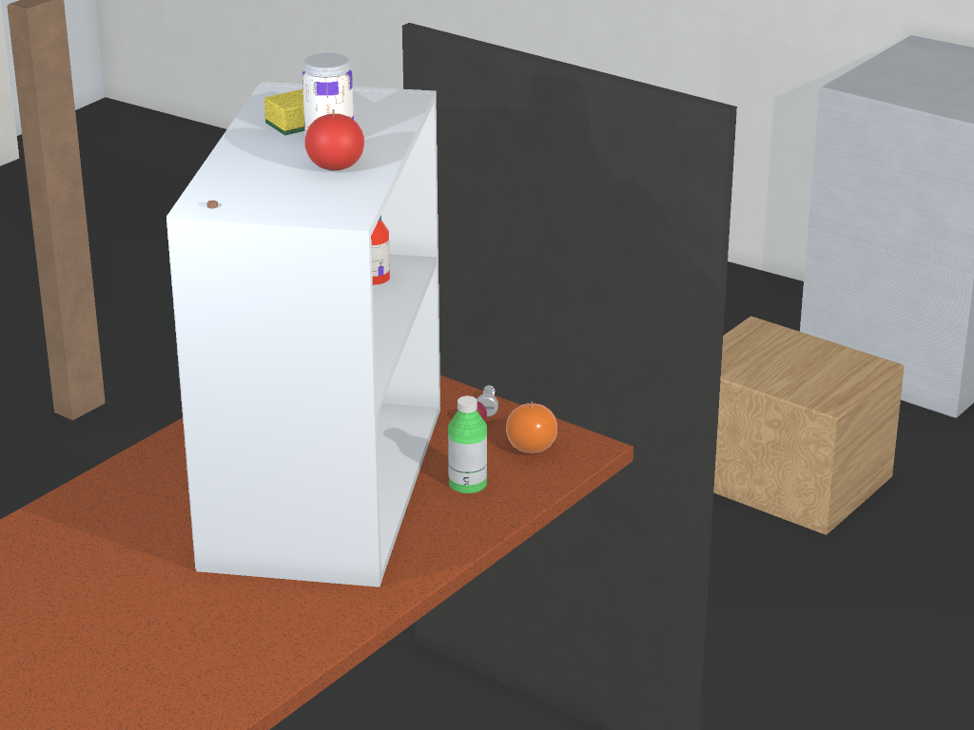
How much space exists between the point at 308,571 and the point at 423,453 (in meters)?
0.383

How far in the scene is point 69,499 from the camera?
321.4 cm

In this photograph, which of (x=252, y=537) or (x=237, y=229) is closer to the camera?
(x=237, y=229)

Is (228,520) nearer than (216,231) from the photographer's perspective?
No

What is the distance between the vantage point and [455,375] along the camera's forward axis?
12.747 feet

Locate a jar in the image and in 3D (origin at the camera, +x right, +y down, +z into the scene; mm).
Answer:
[326,86], at (-229, -397, 2938)

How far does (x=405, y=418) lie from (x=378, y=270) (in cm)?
31.1

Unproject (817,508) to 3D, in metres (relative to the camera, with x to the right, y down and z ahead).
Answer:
(0.739, 0.320, 4.601)

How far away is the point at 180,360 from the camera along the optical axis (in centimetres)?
286.9

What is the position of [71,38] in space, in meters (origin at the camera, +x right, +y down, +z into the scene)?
(-1.374, -1.081, 6.810)

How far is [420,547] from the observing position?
3092 mm

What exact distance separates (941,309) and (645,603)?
5.047ft

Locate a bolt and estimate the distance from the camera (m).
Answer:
(489, 400), 3.422 m

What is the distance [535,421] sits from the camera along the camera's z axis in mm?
3291

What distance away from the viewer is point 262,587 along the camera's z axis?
300.0 centimetres

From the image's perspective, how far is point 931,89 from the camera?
493.5 centimetres

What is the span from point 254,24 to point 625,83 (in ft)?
10.955

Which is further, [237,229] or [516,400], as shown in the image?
[516,400]

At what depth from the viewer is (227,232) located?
2.762 m
